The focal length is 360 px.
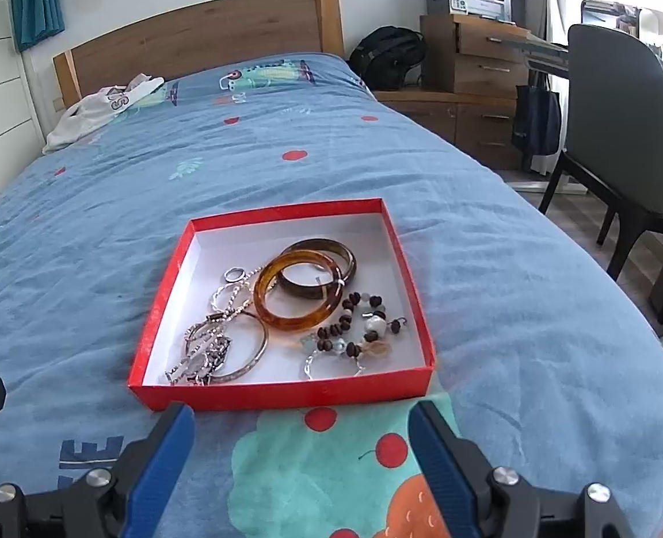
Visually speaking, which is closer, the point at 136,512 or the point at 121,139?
the point at 136,512

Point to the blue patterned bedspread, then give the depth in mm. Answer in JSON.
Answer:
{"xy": [76, 223], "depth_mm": 467}

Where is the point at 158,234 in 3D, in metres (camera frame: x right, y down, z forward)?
(-0.212, -0.048, 0.401)

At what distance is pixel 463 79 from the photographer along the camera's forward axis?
145.8 centimetres

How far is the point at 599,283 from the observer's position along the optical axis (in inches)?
11.77

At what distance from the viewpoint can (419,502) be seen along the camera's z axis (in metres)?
0.165

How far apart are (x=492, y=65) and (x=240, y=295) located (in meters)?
1.757

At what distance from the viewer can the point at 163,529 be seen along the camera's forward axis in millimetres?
151

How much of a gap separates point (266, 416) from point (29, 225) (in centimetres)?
65.4

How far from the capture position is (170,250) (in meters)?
0.359

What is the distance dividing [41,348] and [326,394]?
29.9cm

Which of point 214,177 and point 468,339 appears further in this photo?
point 214,177

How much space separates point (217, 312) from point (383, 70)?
157.2cm

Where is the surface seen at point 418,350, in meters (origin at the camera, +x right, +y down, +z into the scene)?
(0.062, 0.057, 0.241)

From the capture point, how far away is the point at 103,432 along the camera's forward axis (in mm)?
200

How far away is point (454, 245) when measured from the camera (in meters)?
0.342

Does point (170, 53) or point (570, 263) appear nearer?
point (570, 263)

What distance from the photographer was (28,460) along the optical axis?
172 millimetres
